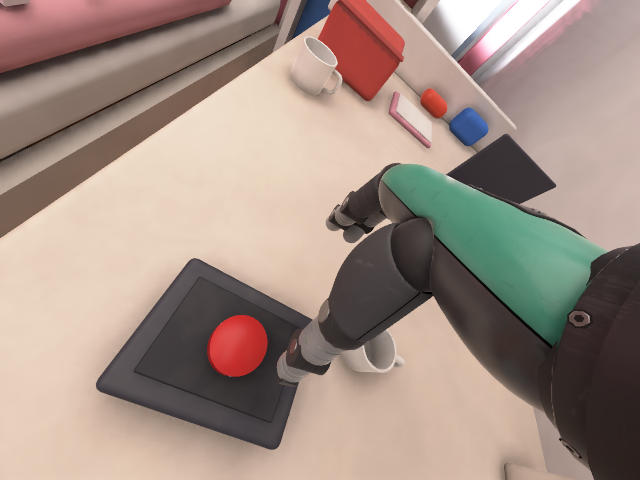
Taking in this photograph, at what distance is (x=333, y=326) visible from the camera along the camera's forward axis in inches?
4.74

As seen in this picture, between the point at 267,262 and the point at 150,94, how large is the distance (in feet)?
3.374

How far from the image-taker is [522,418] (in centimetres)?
55.7

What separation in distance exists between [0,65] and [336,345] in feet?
3.040

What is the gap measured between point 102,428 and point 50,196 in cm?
88.4

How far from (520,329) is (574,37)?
7.053 feet

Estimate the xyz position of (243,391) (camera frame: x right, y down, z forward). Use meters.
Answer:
(-0.078, 0.154, 0.244)

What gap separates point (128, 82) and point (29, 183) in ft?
1.477

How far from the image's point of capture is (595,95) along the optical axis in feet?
3.339

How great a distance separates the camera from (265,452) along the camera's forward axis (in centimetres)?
28.4

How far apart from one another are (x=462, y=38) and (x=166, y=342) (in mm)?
2546

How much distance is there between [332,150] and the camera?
24.25 inches

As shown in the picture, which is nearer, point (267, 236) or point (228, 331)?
point (228, 331)

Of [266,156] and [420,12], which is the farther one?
[420,12]

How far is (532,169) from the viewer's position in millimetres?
732

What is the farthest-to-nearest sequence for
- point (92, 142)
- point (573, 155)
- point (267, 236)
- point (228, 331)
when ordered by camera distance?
1. point (573, 155)
2. point (92, 142)
3. point (267, 236)
4. point (228, 331)

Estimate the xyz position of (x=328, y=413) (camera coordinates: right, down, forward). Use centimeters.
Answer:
(1.2, 24.5, 34.0)

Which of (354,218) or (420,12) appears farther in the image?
(420,12)

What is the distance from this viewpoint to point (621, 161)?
2.644 ft

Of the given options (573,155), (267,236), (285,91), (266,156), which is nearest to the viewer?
(267,236)

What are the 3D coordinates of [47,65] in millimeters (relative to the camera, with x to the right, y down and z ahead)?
(-713, -457, 630)

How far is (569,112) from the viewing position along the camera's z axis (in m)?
1.080

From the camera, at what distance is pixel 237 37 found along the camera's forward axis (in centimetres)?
133.7
